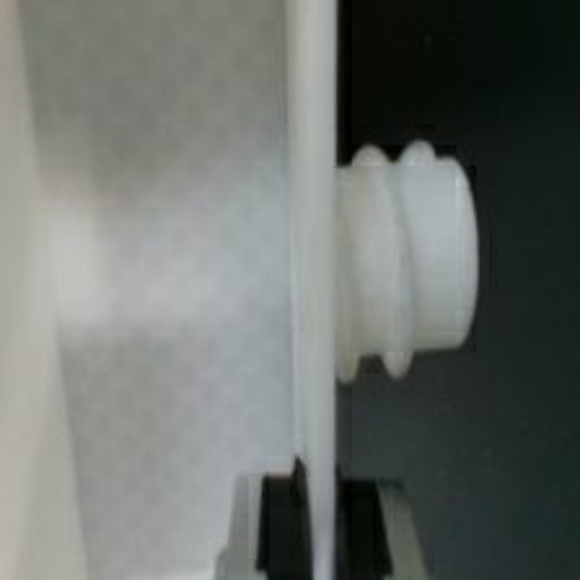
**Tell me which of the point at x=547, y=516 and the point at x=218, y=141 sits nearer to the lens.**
The point at x=218, y=141

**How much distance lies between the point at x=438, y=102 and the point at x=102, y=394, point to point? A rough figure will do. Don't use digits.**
One hundred millimetres

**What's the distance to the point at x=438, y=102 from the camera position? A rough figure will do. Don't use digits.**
One hundred five millimetres

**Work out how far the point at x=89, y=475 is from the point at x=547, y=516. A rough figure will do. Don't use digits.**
One hundred forty millimetres

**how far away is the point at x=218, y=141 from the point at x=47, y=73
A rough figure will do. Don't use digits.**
Forty-one millimetres

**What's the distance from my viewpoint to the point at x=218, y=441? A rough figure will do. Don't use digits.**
One hundred nineteen millimetres

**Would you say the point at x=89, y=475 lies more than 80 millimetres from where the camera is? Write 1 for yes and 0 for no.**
1

